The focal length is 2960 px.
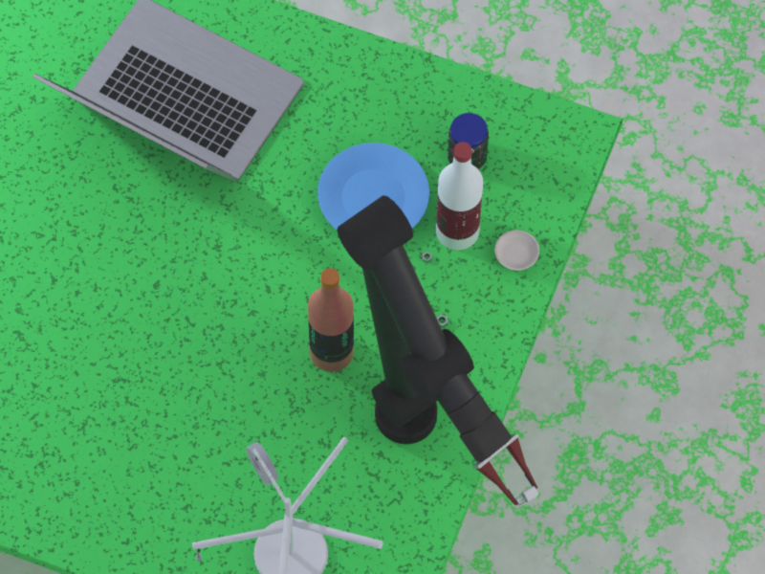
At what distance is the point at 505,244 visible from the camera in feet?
16.98

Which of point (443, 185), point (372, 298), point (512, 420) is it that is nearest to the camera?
point (372, 298)

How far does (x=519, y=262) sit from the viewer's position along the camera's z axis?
16.938ft

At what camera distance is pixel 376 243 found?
178.00 inches

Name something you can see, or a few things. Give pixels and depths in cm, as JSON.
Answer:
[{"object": "plate", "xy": [370, 181], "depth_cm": 522.9}, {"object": "laptop", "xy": [186, 89], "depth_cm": 529.6}]

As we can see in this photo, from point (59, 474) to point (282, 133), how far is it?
748 mm

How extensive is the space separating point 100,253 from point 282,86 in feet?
1.48

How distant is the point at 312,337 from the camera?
4987mm

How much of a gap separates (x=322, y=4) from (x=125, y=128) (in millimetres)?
1030

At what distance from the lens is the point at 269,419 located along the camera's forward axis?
503.8 cm

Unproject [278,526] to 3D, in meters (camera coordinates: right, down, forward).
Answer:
(-0.169, 0.389, 4.810)

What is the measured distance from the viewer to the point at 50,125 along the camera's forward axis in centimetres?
527.7

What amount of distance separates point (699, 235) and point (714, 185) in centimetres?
12.1

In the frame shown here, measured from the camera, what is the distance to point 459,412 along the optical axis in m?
4.67

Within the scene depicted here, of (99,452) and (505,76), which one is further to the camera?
(505,76)

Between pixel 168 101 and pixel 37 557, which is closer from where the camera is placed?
pixel 37 557

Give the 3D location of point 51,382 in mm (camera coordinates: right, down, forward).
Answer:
(-567, 163, 5065)

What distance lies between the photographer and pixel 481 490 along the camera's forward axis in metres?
5.74
